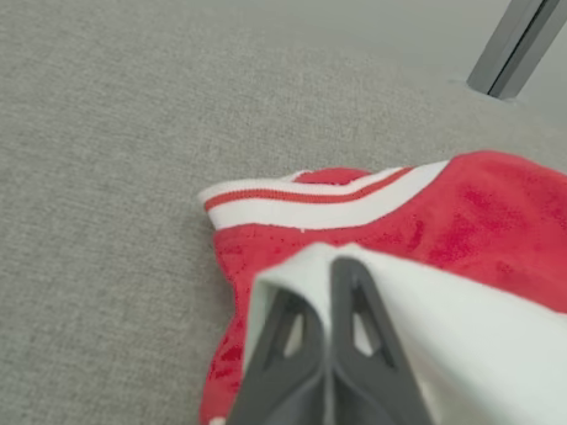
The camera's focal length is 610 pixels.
I'd like to know which is nearer the camera: pixel (546,286) or pixel (387,69). Answer: Pixel (546,286)
Judging from the image, how far is pixel (387,69) from pixel (546,286)? I need it in inches. Answer: 7.2 inches
Which one is more distant from the lens: pixel (404,101) or pixel (492,229)? Answer: Pixel (404,101)
Is it the case that pixel (263,83) lies farther from the camera than pixel (144,365)? True or false? Answer: True
